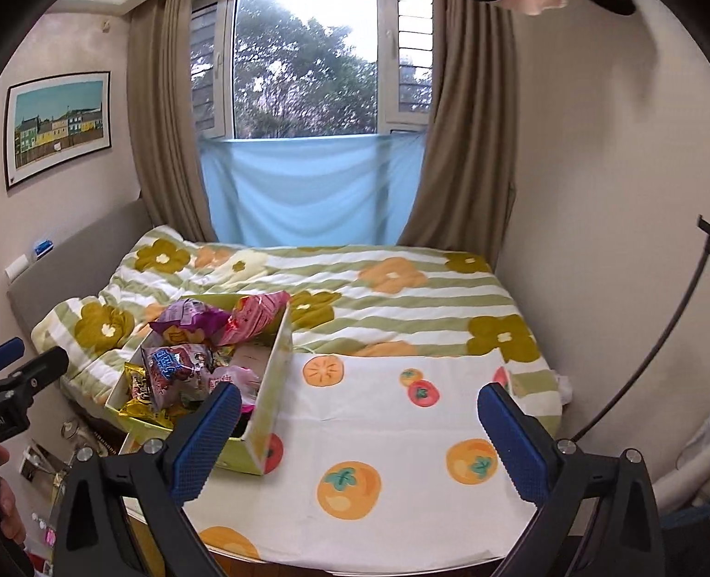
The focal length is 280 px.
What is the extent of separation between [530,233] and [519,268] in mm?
188

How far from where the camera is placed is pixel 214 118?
4.320ft

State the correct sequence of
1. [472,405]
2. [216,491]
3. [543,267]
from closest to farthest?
1. [216,491]
2. [472,405]
3. [543,267]

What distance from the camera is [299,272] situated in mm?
1239

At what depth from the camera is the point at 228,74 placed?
118.0 cm

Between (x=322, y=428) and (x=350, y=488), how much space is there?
117 millimetres

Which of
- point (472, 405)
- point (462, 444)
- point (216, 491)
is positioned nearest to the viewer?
point (216, 491)

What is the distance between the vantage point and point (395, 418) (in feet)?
1.43

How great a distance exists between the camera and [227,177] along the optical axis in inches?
59.14

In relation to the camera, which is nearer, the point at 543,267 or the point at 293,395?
the point at 293,395

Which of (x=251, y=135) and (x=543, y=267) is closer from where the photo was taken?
(x=543, y=267)

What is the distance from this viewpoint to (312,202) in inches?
62.82

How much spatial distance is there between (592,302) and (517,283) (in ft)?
1.76

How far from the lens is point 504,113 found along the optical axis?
1099 mm

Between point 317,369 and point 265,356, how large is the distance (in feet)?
0.41

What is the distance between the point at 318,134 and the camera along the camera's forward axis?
141.9 centimetres

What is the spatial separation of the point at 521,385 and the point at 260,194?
160.2cm

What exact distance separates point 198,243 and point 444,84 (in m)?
1.56

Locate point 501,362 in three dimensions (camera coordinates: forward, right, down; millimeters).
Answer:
(498, 292, 145)

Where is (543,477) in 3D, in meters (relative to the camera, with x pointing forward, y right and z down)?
(0.052, 0.053, 0.052)

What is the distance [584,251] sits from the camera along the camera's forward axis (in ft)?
2.40

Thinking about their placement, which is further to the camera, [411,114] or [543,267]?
[411,114]

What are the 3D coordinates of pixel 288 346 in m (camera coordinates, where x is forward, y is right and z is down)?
(0.497, -0.121, 0.104)
